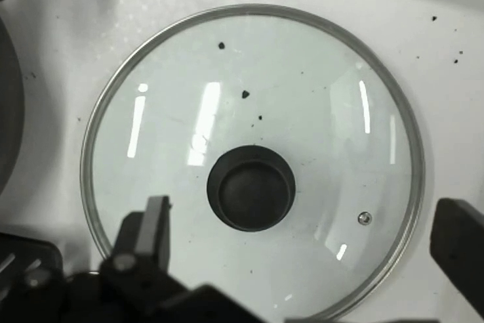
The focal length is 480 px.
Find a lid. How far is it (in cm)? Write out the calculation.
Pixel: (252, 123)
Edges: (103, 92), (415, 219)
Span in pixels = √((415 - 103)² + (219 - 92)²) = 337 px
True span ≈ 24.5 cm
Distance = focal length · true span / span in pixels = 480 · 24.5 / 337 = 34.9 cm
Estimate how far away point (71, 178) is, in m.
0.37
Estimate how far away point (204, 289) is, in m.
0.10
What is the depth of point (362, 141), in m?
0.35
